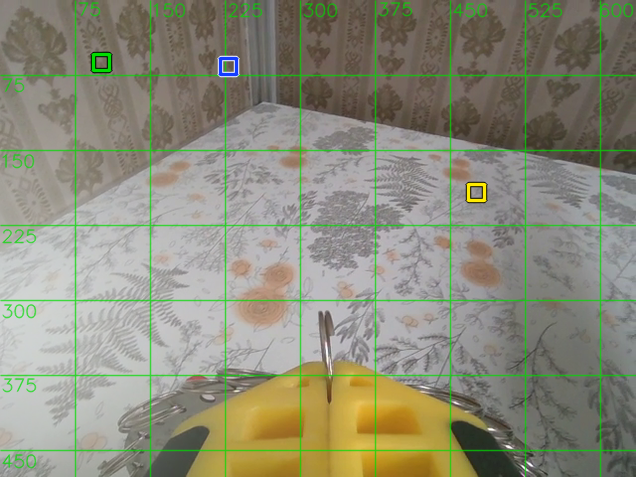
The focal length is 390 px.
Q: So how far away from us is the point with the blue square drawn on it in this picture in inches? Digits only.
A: 28
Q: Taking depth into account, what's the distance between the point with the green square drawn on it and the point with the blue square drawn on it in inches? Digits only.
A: 11
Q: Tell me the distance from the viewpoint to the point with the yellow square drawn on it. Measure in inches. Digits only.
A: 21
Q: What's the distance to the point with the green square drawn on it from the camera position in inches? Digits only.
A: 19
